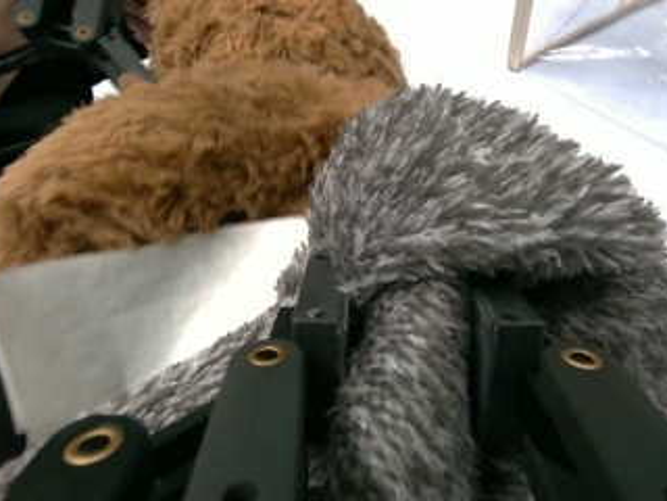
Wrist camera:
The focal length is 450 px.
Checking: how far is the spot at (492, 337) from my camera right now? -> 7.1 centimeters
For this image, is the spot at (411, 309) less than 12 centimeters away from the camera? -> Yes
Identify the one closer to the camera: the spot at (584, 307) or the spot at (632, 431). -> The spot at (632, 431)
What is the distance between the camera and the spot at (451, 276)? -> 8.1 centimeters
From the camera, how far is the spot at (513, 155)? -> 8.7 centimeters
How far is the spot at (618, 259) from me, looking through this camera? -> 8.2 centimeters
